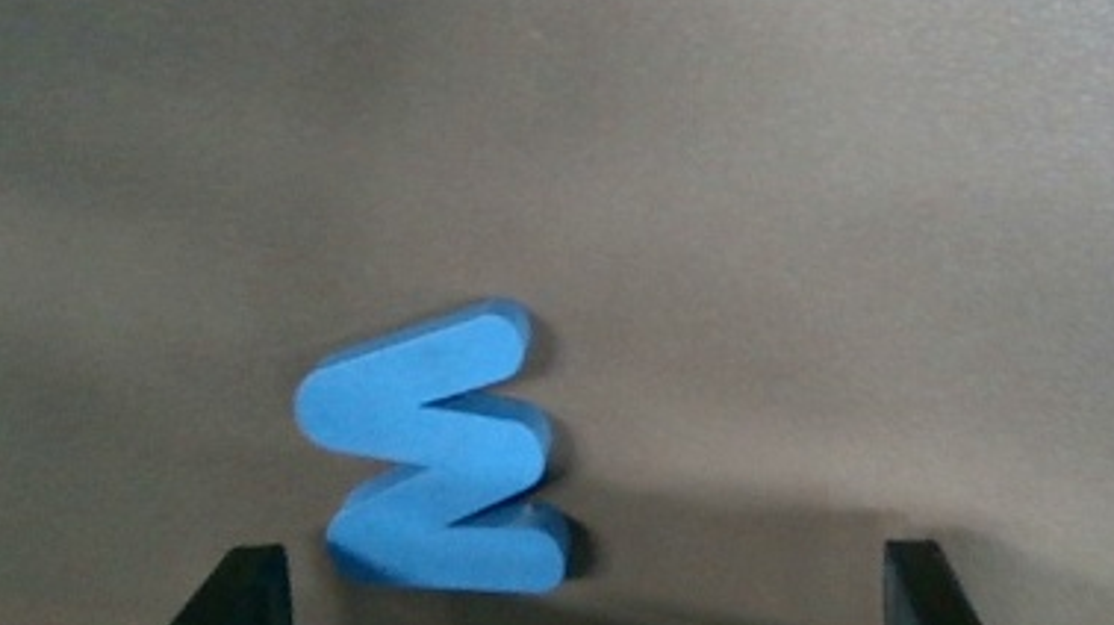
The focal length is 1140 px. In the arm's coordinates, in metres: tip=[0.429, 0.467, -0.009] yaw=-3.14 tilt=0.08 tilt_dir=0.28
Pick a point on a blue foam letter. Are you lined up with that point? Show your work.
Blue foam letter: at (443, 520)
Going straight down, the gripper lands at: (588, 570)
Error right in the image ≈ -0.017 m
Error up in the image ≈ 0.014 m
Image right, in the arm's axes = (cos(yaw), sin(yaw)) = (cos(-3.14), sin(-3.14)) = (-1.000, -0.002)
Image up, in the arm's axes = (-sin(yaw), cos(yaw)) = (0.002, -1.000)
Move = error right * image right + error up * image up = -0.017 * (-1.000, -0.002) + 0.014 * (0.002, -1.000) = (0.017, -0.014) m
Goal = tip + move = (0.429, 0.467) + (0.017, -0.014) = (0.446, 0.453) m
Distance to move = sqrt(0.017^2 + (-0.014)^2) = 0.022 m
Lined up (within 0.02 m)? 0.022 >= 0.02, so no
